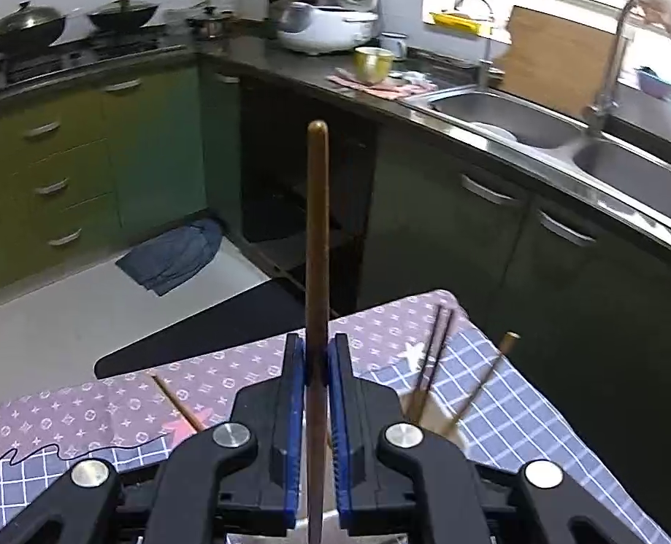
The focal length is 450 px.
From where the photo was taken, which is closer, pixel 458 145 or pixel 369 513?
pixel 369 513

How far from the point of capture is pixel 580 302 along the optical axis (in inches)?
31.26

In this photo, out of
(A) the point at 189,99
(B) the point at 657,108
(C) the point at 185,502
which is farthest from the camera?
(A) the point at 189,99

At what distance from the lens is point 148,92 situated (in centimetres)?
142.3

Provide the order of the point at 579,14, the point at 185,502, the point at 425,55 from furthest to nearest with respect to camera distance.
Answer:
1. the point at 425,55
2. the point at 579,14
3. the point at 185,502

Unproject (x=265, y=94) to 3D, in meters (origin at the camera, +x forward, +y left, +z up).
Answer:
(1.281, 0.211, 0.540)

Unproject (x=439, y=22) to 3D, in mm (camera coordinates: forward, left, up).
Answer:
(1318, -361, 833)

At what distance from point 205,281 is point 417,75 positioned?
3.544ft

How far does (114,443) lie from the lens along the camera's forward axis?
0.383 metres

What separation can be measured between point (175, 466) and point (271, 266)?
5.420 feet

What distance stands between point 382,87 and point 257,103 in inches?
17.80

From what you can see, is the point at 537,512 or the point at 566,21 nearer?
the point at 537,512

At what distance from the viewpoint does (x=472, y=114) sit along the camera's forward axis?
3.720 ft

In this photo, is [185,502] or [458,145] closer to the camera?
[185,502]

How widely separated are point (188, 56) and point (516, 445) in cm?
158.6

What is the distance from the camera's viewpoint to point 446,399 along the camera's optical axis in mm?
467

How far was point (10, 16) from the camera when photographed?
107.6 cm

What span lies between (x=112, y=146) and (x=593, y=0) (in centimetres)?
167.7

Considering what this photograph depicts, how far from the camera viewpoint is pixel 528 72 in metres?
1.145

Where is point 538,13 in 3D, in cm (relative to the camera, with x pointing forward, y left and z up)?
(110.0, -63.2, 77.0)

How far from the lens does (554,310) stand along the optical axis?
33.47 inches

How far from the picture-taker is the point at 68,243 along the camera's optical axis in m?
1.507

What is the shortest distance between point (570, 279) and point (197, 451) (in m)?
0.868
